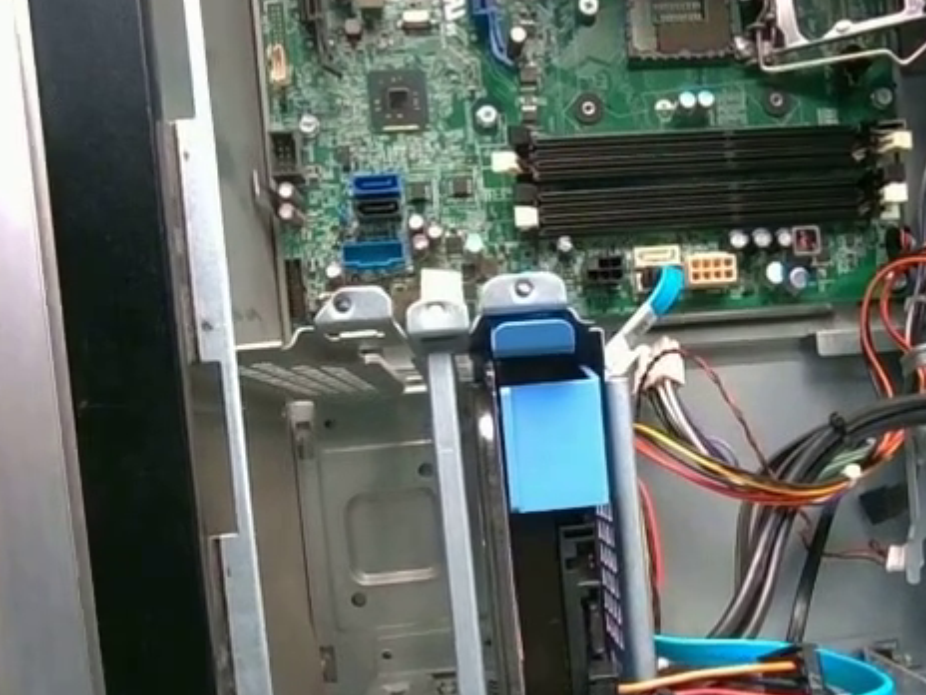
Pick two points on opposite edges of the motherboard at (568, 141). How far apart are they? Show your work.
Actual span ≈ 23.7 cm
Endpoints: (270, 145), (886, 138)
Span in pixels = √((886 − 270)² + (145 − 138)²) = 616 px
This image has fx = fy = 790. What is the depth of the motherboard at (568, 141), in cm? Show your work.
Distance from the camera = focal length × actual span / span in pixels = 790 × 23.7 / 616 = 30.4 cm
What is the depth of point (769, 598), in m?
0.271
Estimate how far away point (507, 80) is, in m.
0.307
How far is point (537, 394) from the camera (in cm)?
16.6
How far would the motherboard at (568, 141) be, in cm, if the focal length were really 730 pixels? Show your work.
Distance from the camera = focal length × actual span / span in pixels = 730 × 23.7 / 616 = 28.1 cm
